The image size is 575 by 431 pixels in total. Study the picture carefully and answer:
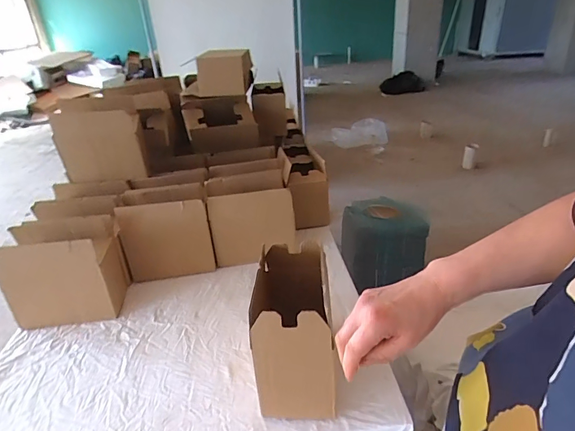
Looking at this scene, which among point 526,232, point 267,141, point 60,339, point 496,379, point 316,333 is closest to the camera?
point 496,379

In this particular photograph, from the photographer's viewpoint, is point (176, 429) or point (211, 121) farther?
point (211, 121)

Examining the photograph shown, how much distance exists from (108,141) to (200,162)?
322 mm

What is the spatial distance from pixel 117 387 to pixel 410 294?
645mm

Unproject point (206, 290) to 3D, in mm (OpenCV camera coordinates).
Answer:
(-216, 200, 1049)

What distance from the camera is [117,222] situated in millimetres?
1028

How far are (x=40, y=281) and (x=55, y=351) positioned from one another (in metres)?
0.162

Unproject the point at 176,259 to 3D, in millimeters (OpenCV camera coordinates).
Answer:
(-311, 124, 1096)

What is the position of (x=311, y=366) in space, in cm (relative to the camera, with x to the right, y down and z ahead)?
(3.8, 24.0, 62.3)

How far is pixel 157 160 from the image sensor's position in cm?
131.6

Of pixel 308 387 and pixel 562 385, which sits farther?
pixel 308 387

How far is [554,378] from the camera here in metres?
0.277

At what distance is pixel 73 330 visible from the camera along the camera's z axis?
939mm

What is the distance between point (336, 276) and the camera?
1057 millimetres

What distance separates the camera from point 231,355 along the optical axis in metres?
0.828

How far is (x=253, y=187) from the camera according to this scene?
3.926 ft

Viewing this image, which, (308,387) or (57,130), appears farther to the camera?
(57,130)

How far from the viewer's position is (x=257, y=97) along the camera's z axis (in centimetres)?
154.3

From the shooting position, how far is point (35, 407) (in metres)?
0.752

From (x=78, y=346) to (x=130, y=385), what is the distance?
7.85 inches

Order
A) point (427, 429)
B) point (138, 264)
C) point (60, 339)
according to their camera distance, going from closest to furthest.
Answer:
point (60, 339) → point (138, 264) → point (427, 429)

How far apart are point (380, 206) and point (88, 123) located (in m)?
1.147

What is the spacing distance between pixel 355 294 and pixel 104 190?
2.715 feet
